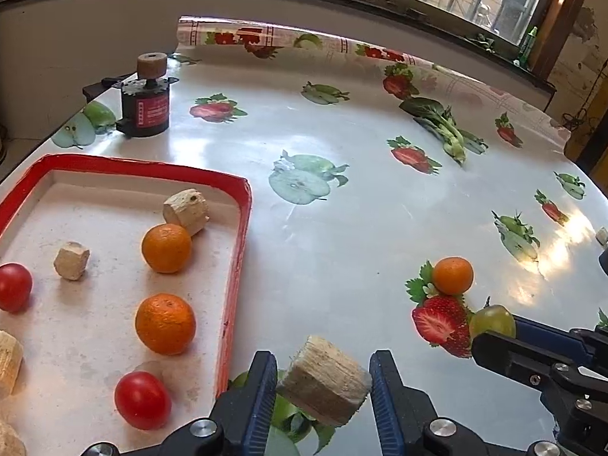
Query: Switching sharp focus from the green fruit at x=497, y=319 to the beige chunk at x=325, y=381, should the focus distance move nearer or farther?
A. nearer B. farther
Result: A
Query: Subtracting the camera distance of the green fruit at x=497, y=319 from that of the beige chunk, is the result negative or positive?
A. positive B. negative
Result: B
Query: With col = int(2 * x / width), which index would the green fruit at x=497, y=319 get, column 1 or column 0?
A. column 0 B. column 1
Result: B
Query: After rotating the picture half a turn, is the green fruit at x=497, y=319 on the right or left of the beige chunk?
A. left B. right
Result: A
